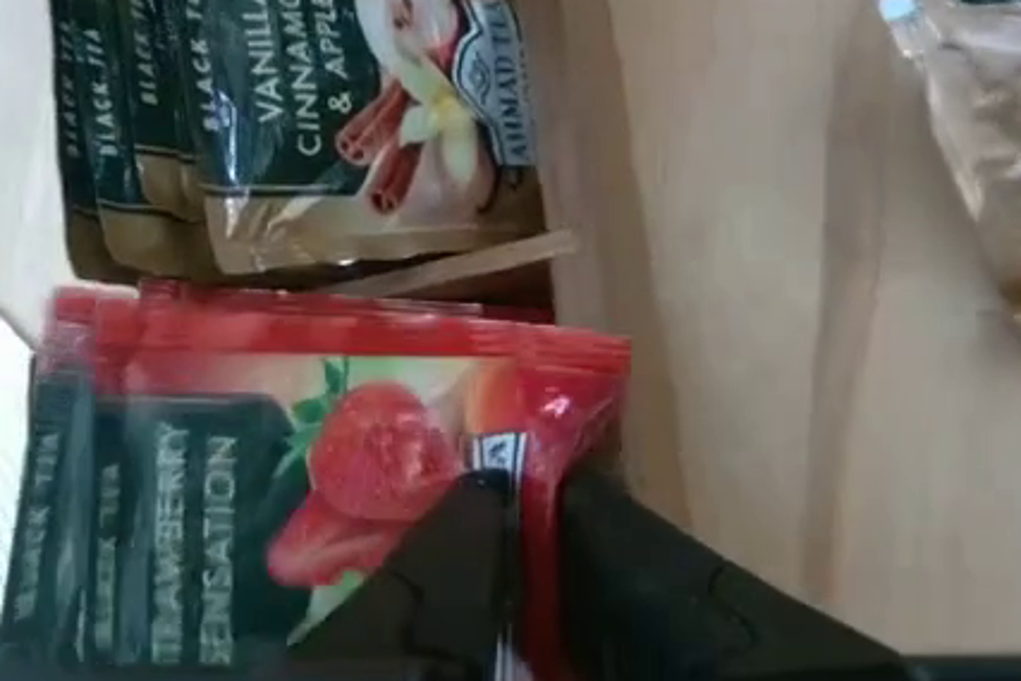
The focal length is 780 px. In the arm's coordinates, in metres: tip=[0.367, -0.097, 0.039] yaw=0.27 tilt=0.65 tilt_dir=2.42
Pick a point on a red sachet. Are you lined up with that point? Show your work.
Red sachet: pixel (565, 433)
Spot straight below the gripper: (593, 491)
Gap right in the picture ≈ 0.009 m, after correcting for the viewing angle (in raw pixels, the point is left of the landing spot)
Gap up in the picture ≈ 0.008 m
Picture right, in the arm's axes = (cos(yaw), sin(yaw)) = (cos(0.27), sin(0.27)) = (0.964, 0.267)
Picture up, in the arm's axes = (-sin(yaw), cos(yaw)) = (-0.267, 0.964)
Move = gap right · picture right + gap up · picture up = 0.009 · (0.964, 0.267) + 0.008 · (-0.267, 0.964) = (0.007, 0.010) m
Goal = tip + move = (0.367, -0.097) + (0.007, 0.010) = (0.374, -0.087) m
Distance to move = √(0.007² + 0.010²) = 0.012 m
Lined up (within 0.02 m)? 0.012 < 0.02, so yes
